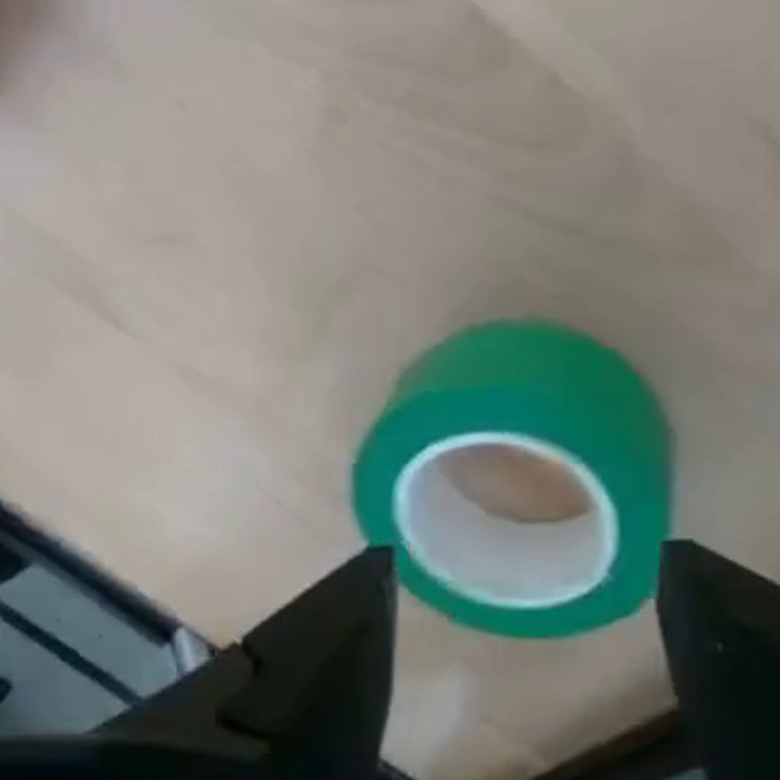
(1) The green tape roll @ <515, 479> within 5.5 in of the fingers' ends?
a. Yes
b. No
Solution: a
